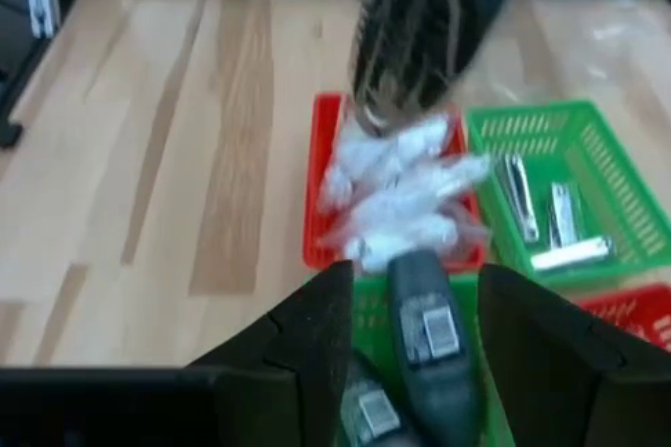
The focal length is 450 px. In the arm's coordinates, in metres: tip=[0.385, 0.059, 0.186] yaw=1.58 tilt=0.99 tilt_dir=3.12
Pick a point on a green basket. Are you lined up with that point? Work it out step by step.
Green basket: at (558, 134)
Spot straight below the gripper: (373, 415)
Offset right in the picture ~ 0.161 m
Offset up in the picture ~ 0.228 m
Picture right, in the arm's axes = (cos(yaw), sin(yaw)) = (cos(1.58), sin(1.58)) = (-0.009, 1.000)
Picture up, in the arm's axes = (-sin(yaw), cos(yaw)) = (-1.000, -0.009)
Move = offset right * picture right + offset up * picture up = 0.161 * (-0.009, 1.000) + 0.228 * (-1.000, -0.009) = (-0.229, 0.159) m
Target = tip + move = (0.385, 0.059) + (-0.229, 0.159) = (0.156, 0.218) m
Distance to move = sqrt((-0.229)**2 + 0.159**2) = 0.279 m
Lined up (within 0.02 m)? 0.279 >= 0.02, so no
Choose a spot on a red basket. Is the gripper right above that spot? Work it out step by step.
Red basket: at (319, 255)
Spot straight below the gripper: (373, 415)
Offset right in the picture ~ -0.034 m
Offset up in the picture ~ 0.088 m
Picture right, in the arm's axes = (cos(yaw), sin(yaw)) = (cos(1.58), sin(1.58)) = (-0.009, 1.000)
Picture up, in the arm's axes = (-sin(yaw), cos(yaw)) = (-1.000, -0.009)
Move = offset right * picture right + offset up * picture up = -0.034 * (-0.009, 1.000) + 0.088 * (-1.000, -0.009) = (-0.088, -0.035) m
Target = tip + move = (0.385, 0.059) + (-0.088, -0.035) = (0.297, 0.024) m
Distance to move = sqrt((-0.088)**2 + (-0.035)**2) = 0.095 m
Lined up (within 0.02 m)? 0.095 >= 0.02, so no
